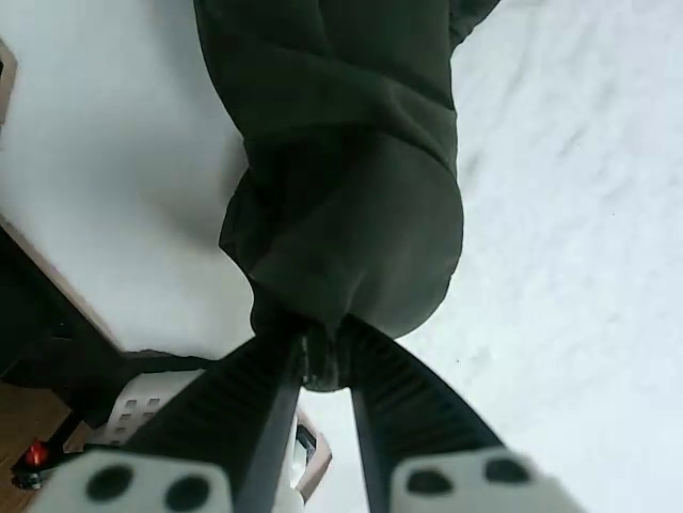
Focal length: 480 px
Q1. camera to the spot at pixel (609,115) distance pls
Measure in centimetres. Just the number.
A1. 20

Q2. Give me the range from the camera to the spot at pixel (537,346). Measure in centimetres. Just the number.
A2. 24

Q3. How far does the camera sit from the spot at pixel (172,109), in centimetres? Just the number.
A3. 20

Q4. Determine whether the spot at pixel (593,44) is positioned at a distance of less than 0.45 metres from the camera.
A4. yes

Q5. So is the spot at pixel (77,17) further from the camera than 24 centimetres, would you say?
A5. no

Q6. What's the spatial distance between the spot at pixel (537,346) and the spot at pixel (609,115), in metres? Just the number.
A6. 0.11

